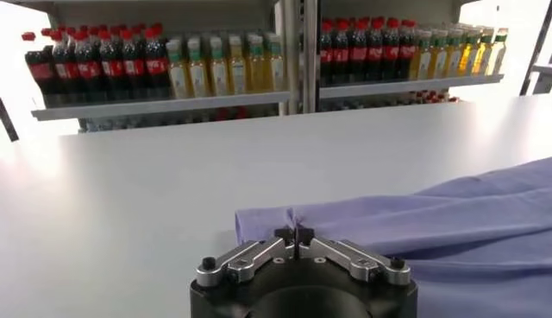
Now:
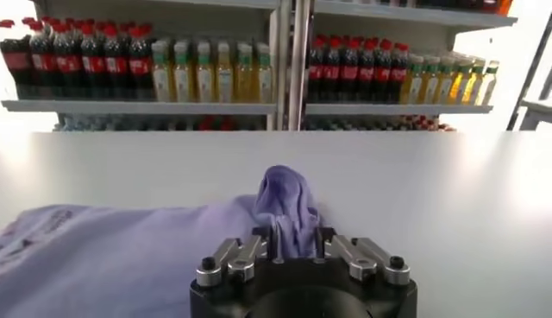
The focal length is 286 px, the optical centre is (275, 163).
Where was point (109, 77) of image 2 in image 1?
[128, 79]
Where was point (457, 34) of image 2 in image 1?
[462, 6]
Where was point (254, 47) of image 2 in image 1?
[264, 38]
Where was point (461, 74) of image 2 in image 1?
[469, 45]
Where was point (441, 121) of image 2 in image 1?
[451, 94]
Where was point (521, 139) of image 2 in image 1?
[535, 102]
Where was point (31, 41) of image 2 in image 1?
[53, 52]
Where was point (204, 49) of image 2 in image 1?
[217, 44]
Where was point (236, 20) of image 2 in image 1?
[242, 12]
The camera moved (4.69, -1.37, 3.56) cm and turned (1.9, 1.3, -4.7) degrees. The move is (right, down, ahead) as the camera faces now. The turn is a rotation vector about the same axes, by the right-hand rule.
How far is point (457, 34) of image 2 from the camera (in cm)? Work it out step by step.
In image 1: (462, 6)
Lens distortion: small
With the camera's turn undone = (462, 6) rotated by (-1.9, -1.3, 4.7) degrees = (461, 35)
Shift in x = 461 - 457 = 4 px, too small to triangulate
Depth ~ 143.9 cm
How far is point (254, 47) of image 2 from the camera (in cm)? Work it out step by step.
In image 1: (264, 38)
Lens distortion: small
With the camera's turn undone = (264, 38) rotated by (-1.9, -1.3, 4.7) degrees = (267, 48)
Shift in x = 267 - 254 = 13 px
Pixels from centre = 267 - 275 = -8 px
Depth = (focal length * move right - pixels from centre * move ahead) / shift = (286 * 4.69 - (-8) * 3.56) / 13 = (1341.34 - (-28.48)) / 13 = 1369.82 / 13 = 105.4 cm
